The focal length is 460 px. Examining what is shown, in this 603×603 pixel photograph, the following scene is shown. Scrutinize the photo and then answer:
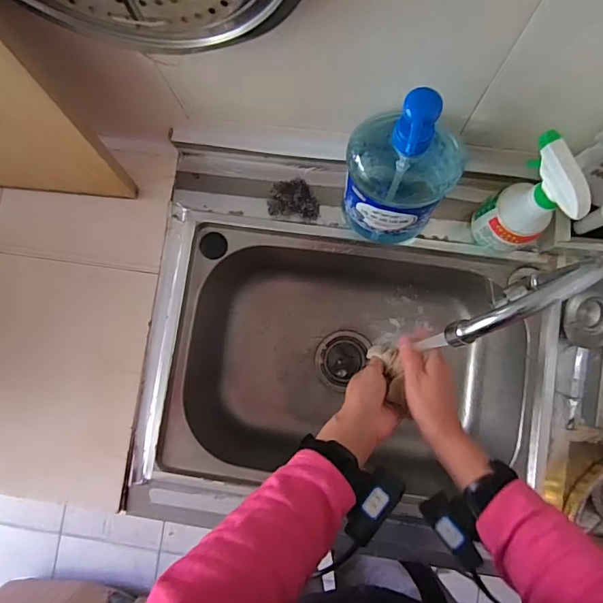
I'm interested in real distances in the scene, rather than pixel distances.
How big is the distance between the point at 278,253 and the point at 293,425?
306mm

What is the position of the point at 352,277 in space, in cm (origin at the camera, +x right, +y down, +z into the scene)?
(8.9, -4.2, 80.2)

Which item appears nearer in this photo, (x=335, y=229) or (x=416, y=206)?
(x=416, y=206)

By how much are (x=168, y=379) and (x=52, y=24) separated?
0.42 metres

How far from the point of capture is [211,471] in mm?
619

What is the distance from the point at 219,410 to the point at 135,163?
0.42 metres

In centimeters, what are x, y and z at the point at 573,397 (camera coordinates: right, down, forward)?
(36.1, 12.8, 60.6)

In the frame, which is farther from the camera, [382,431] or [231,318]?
[231,318]

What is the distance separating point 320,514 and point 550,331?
406 millimetres

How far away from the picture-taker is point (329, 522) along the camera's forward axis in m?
0.41

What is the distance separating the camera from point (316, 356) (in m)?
0.82

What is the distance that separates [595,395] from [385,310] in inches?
13.12

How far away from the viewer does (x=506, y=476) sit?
1.412 ft

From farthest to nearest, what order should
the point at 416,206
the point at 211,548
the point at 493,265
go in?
the point at 493,265, the point at 416,206, the point at 211,548

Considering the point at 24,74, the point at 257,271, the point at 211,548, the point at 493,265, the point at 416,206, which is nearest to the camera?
the point at 211,548

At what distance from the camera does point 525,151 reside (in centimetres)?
52.9

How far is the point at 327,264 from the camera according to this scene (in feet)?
2.62

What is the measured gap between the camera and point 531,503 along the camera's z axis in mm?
402

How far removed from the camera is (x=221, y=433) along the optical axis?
786 mm

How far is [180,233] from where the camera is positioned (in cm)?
65.2

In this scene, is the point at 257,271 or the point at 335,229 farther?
the point at 257,271

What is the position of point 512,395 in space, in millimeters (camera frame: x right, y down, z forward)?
(297, 132, 641)

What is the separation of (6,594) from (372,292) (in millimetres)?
1272
